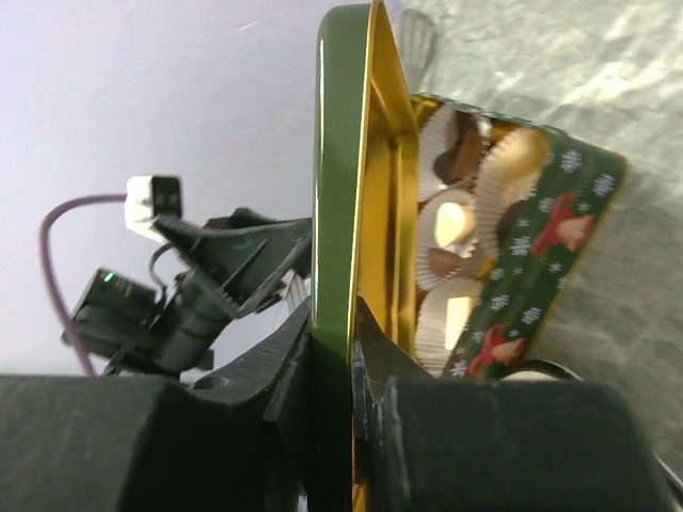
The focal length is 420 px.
(1) How far back from the lens is the spot at column 99, row 286?
Solution: It's 34.8 cm away.
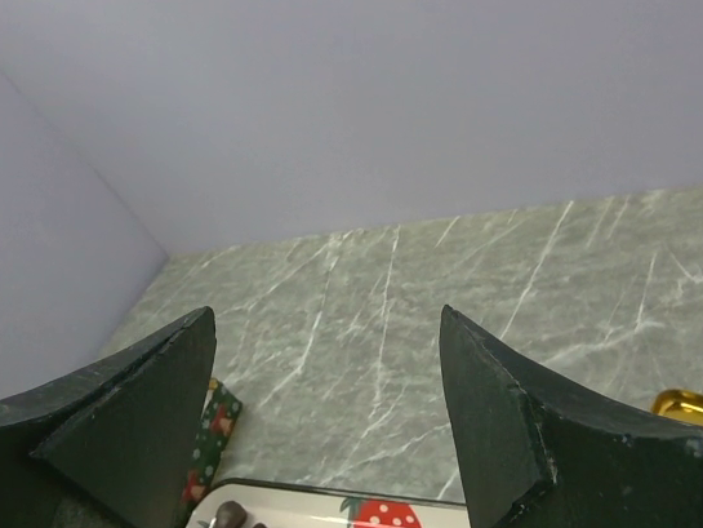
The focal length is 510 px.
(2) How far back from the lens is the spot at column 120, row 349?
Solution: It's 88.2 cm away.
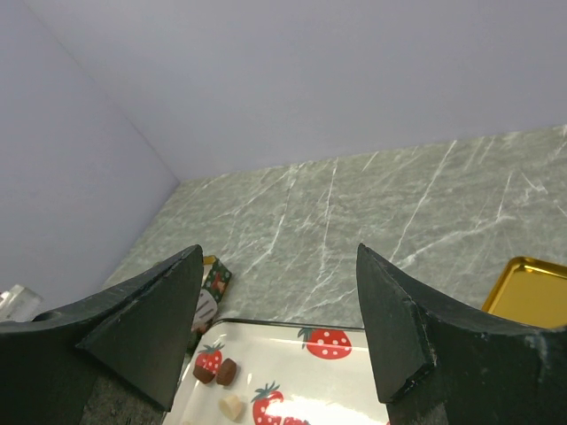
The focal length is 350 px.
(3) How far back from the lens is the spot at column 353, row 172?
Solution: It's 71.1 cm away.
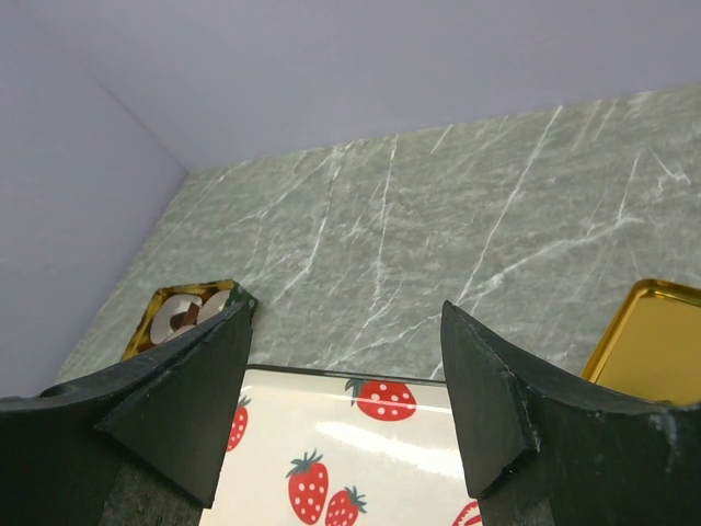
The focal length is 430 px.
(4) How far back from the lens is the spot at column 54, row 415?
Solution: It's 5.5 cm away.
